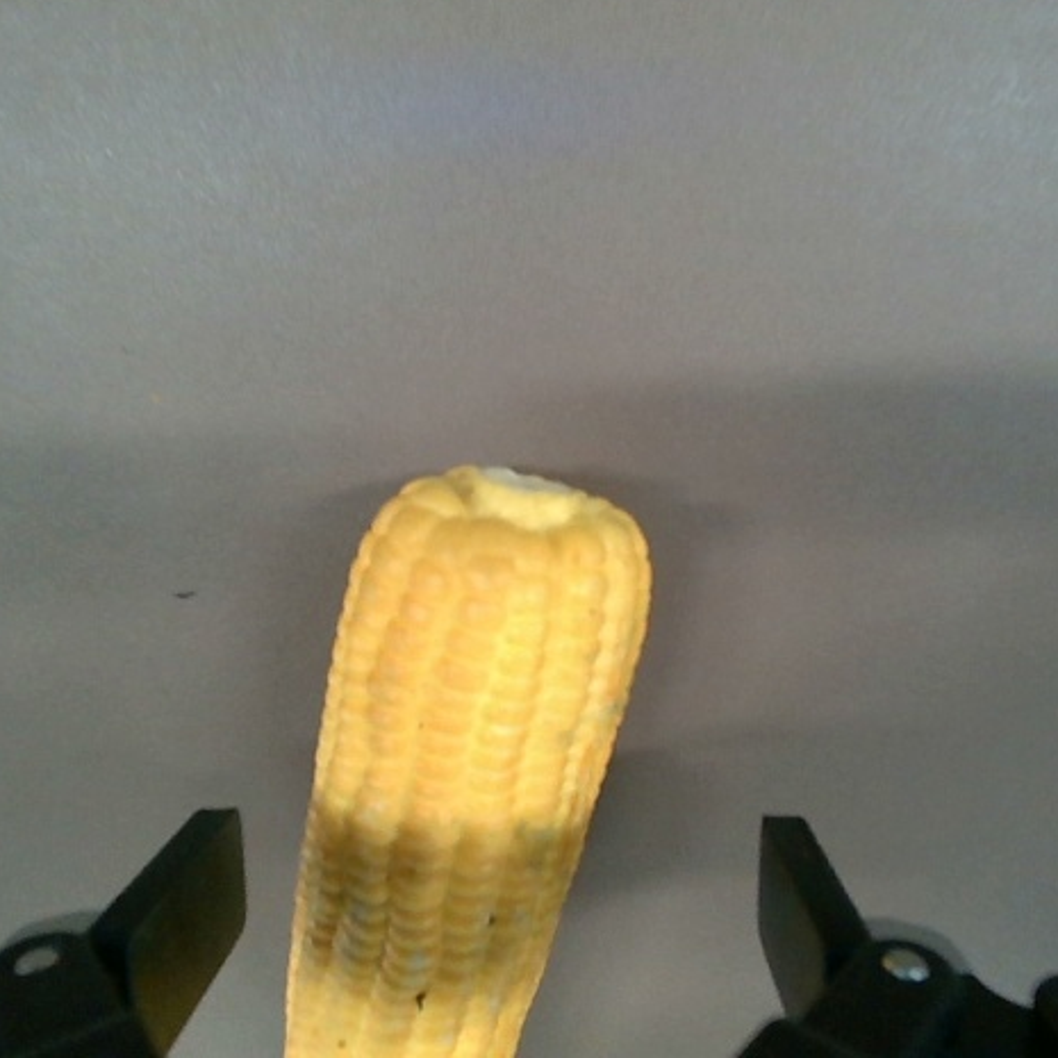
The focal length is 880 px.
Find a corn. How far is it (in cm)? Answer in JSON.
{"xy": [483, 695], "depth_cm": 13.3}
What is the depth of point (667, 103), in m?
0.155
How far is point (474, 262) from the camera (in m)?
0.162
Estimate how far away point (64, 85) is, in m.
0.155
